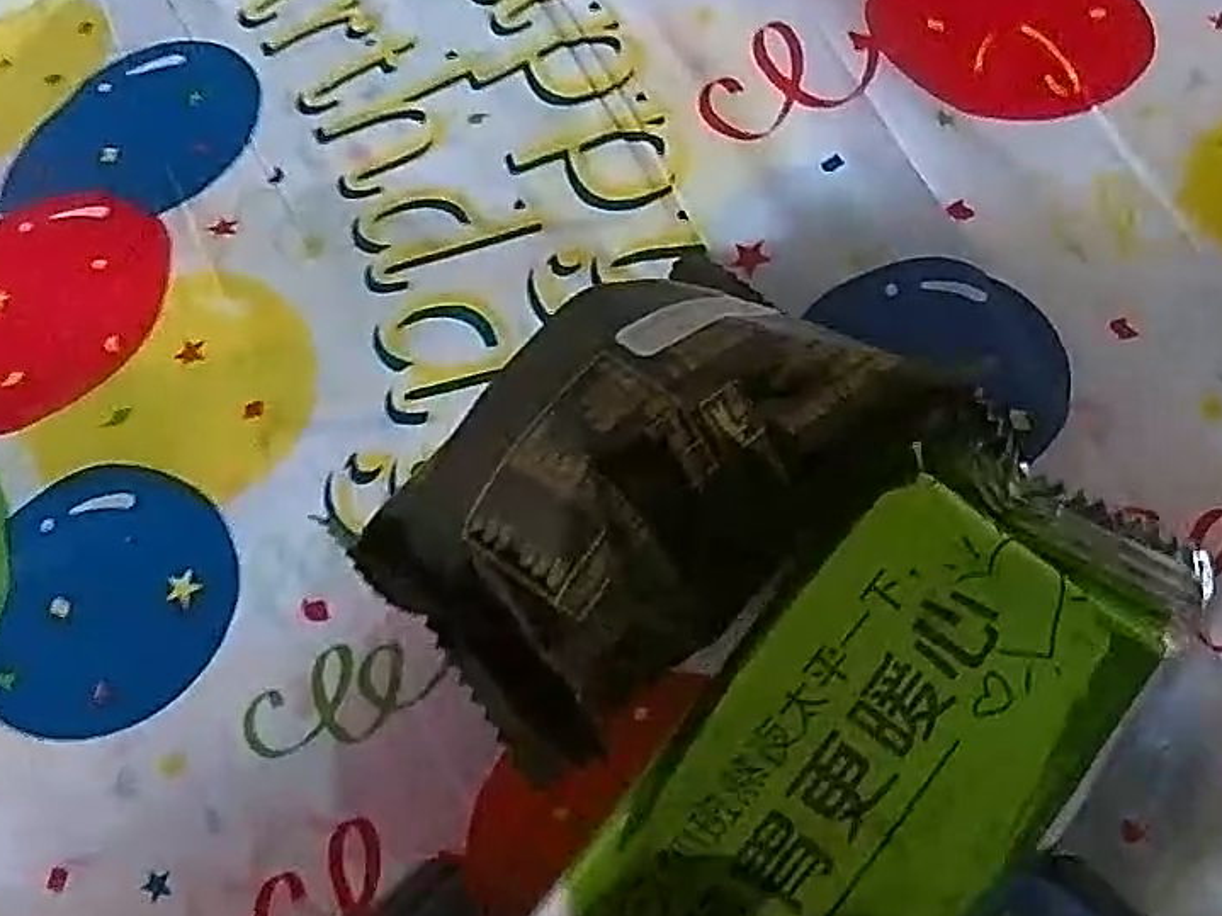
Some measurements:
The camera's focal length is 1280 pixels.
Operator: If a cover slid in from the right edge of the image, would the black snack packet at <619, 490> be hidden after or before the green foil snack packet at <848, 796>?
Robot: after
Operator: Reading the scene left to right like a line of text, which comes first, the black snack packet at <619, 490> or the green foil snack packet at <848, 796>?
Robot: the black snack packet
